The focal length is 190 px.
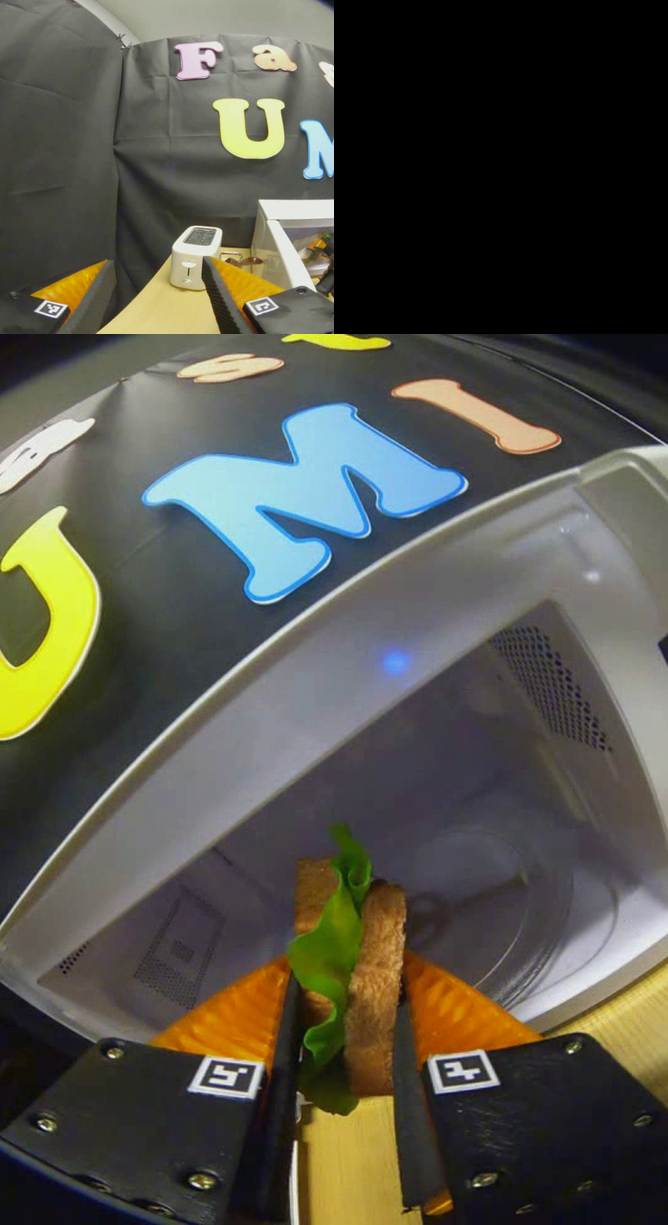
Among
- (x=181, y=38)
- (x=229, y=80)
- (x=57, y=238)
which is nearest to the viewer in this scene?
(x=57, y=238)

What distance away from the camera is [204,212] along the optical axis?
0.826 metres

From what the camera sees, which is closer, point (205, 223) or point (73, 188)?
point (73, 188)

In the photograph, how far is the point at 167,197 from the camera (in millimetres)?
867

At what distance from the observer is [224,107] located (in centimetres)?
84.6

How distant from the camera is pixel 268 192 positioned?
29.96 inches

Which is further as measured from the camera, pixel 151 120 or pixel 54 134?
pixel 151 120

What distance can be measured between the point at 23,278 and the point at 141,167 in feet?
2.509

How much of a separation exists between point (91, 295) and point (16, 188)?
55.7 centimetres

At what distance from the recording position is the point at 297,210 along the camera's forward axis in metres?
0.508

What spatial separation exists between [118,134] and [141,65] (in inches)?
22.08

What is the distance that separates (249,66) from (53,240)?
133.8cm

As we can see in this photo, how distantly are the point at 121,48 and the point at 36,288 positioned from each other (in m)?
1.617

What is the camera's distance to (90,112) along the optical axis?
762 millimetres

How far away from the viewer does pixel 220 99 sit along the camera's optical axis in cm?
85.8

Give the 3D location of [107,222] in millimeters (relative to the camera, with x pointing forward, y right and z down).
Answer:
(795, -278, 295)

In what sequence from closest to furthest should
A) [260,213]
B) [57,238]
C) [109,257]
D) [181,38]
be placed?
1. [57,238]
2. [260,213]
3. [109,257]
4. [181,38]

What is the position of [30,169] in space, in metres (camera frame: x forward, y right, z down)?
(0.488, -0.448, 0.002)

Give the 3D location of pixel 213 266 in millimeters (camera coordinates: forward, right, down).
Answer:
(119, 37, 85)

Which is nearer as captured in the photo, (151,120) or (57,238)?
(57,238)

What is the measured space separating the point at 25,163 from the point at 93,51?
0.772m

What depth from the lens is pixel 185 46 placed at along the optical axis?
3.178 ft

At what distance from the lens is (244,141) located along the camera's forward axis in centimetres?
80.0
